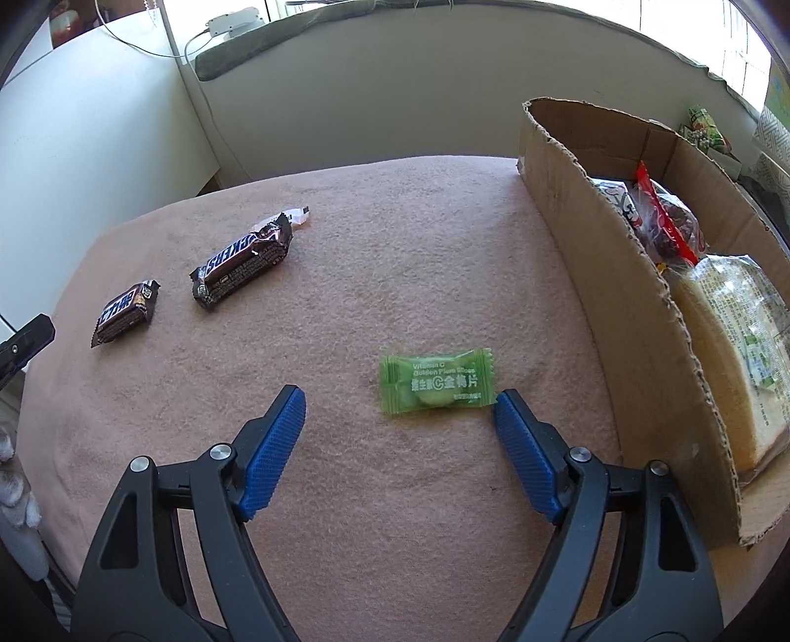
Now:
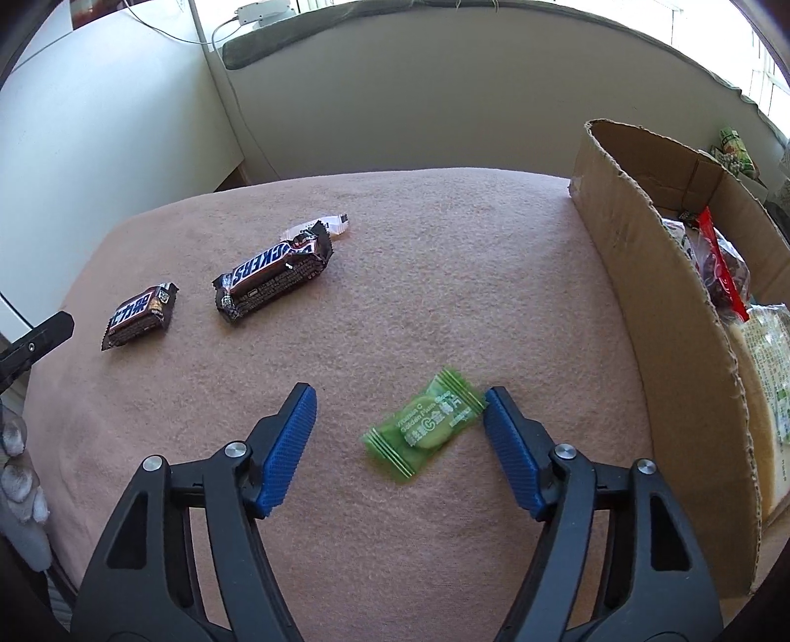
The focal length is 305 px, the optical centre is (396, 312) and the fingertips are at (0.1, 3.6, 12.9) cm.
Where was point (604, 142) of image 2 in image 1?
[541, 117]
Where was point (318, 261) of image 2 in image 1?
[281, 247]
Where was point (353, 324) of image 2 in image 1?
[311, 299]
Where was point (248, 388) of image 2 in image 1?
[220, 363]
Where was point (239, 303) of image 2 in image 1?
[212, 290]
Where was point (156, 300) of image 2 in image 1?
[140, 296]
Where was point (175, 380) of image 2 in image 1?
[157, 365]
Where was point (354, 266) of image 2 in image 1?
[314, 250]
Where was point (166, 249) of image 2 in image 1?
[148, 251]
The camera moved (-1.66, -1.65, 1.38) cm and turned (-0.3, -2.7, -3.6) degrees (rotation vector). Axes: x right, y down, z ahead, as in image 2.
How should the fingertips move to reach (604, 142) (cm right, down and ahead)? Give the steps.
In image 1: (541, 117)
Lens distortion: too large to triangulate
Depth by eye ≈ 14.6 cm
Right of the camera ≈ 14.1 cm
Down from the camera ≈ -11.4 cm
From the fingertips = (right, down, depth) - fingertips = (14.1, -11.4, 14.6) - (0.1, 3.6, 12.9) = (14.0, -15.0, 1.7) cm
Between the fingers? no
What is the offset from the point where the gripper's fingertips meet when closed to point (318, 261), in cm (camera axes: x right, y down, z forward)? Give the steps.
In image 1: (281, 247)
Lens distortion: too large to triangulate
Depth by eye ≈ 15.9 cm
Right of the camera = (x - centre x) · depth / focal length = (318 - 396) · 15.9 / 305 = -4.1 cm
Down from the camera = (y - centre y) · depth / focal length = (261 - 312) · 15.9 / 305 = -2.7 cm
From the fingertips = (right, down, depth) - fingertips = (-4.1, -2.7, 15.9) - (0.1, 3.6, 12.9) = (-4.2, -6.3, 3.0) cm
Between the fingers? no
